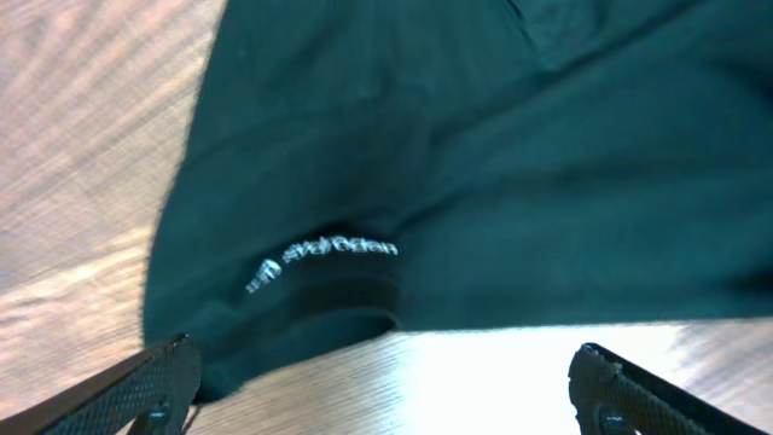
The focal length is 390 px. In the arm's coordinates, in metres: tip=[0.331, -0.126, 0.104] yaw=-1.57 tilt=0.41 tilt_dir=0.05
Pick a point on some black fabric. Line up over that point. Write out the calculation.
Black fabric: at (483, 158)
Where the gripper would land: (390, 277)
Offset right in the picture ≈ 0.048 m
Offset up in the picture ≈ 0.060 m
Picture right, in the arm's axes = (cos(yaw), sin(yaw)) = (cos(-1.57), sin(-1.57)) = (0.001, -1.000)
Picture up, in the arm's axes = (-sin(yaw), cos(yaw)) = (1.000, 0.001)
Move = offset right × picture right + offset up × picture up = 0.048 × (0.001, -1.000) + 0.060 × (1.000, 0.001) = (0.060, -0.048) m
New position = tip + move = (0.331, -0.126) + (0.060, -0.048) = (0.391, -0.174) m
Length of the move = √(0.060² + (-0.048)²) = 0.077 m
Lined up before the move (within 0.02 m)? 0.077 ≥ 0.02, so no
